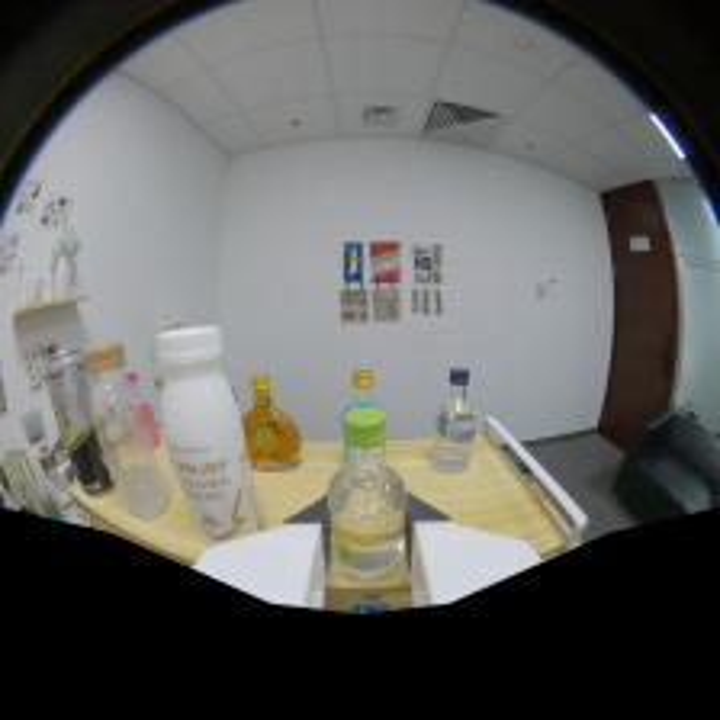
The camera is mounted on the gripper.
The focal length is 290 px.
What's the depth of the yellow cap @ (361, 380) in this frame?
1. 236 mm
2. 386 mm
1. 236 mm
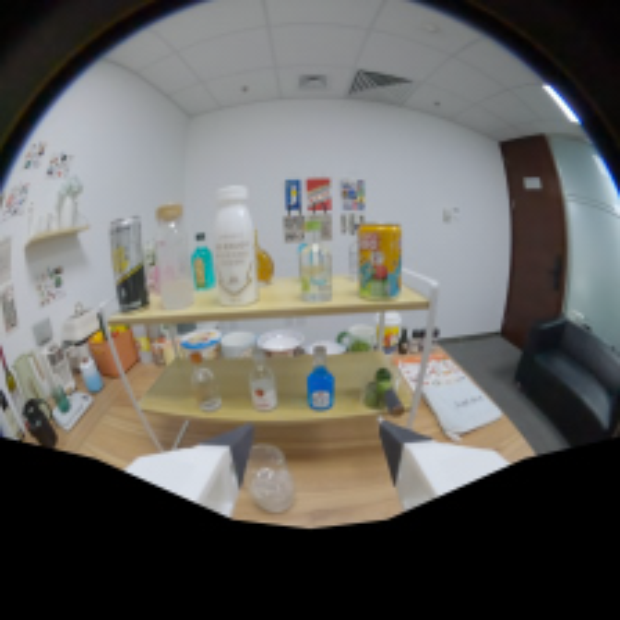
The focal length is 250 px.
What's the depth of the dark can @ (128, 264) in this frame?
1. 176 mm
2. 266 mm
2. 266 mm
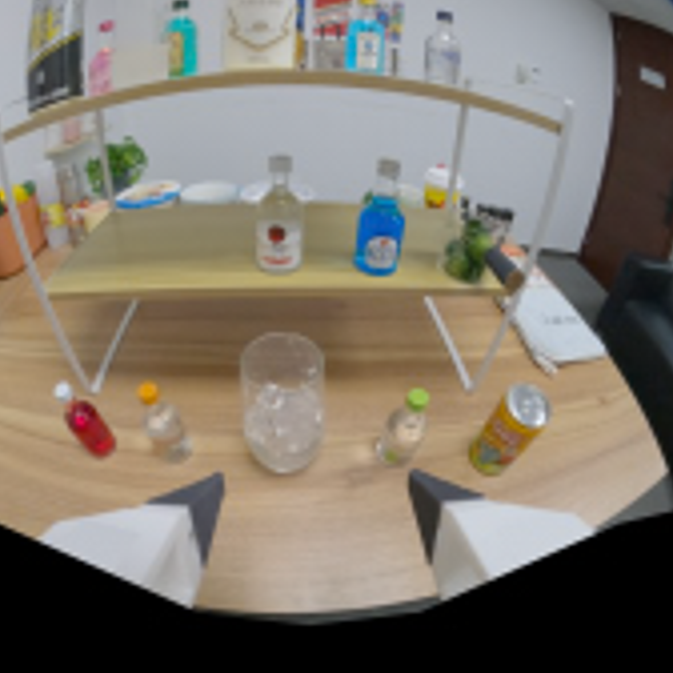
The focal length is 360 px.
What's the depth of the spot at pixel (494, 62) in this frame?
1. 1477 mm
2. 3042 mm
1. 1477 mm
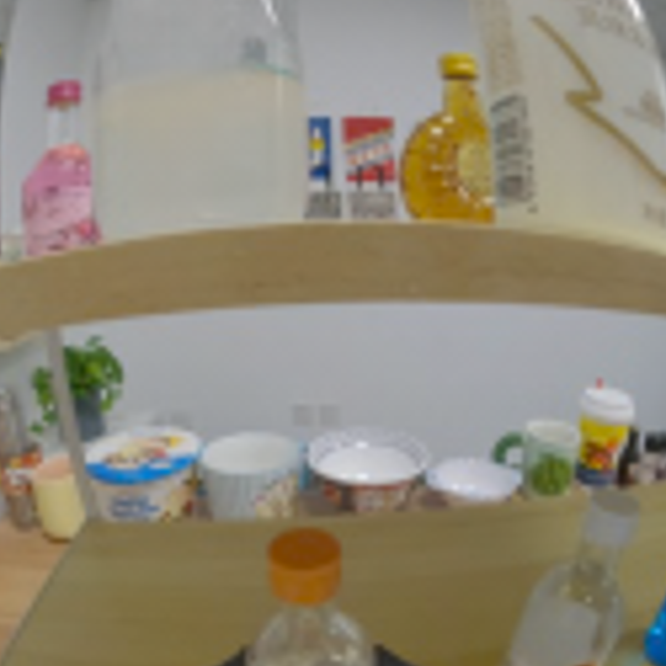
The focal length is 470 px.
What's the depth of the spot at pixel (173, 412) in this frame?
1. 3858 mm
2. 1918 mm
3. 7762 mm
2. 1918 mm
